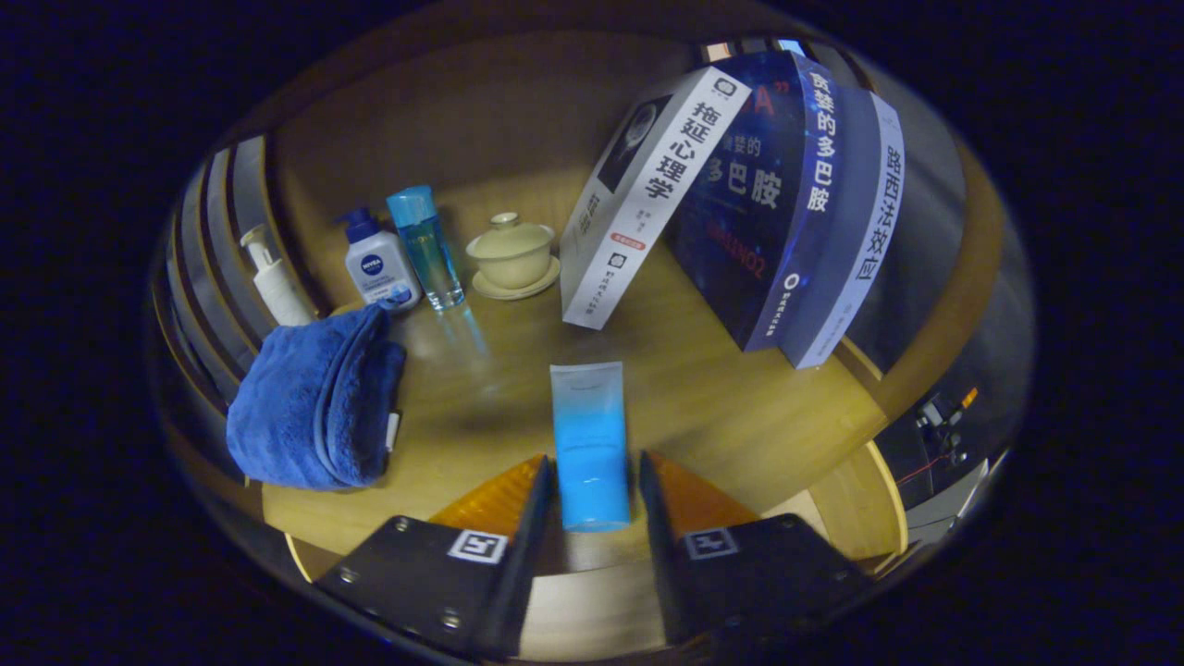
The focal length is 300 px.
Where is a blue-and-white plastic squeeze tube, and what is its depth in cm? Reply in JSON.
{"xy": [588, 444], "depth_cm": 13.7}
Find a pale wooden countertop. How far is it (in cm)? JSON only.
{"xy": [740, 407], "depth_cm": 17.3}
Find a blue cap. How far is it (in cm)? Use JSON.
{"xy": [359, 226], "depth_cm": 19.1}
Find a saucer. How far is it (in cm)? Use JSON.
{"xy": [524, 292], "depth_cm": 25.4}
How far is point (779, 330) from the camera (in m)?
0.191
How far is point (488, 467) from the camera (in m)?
0.152
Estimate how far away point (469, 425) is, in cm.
17.4
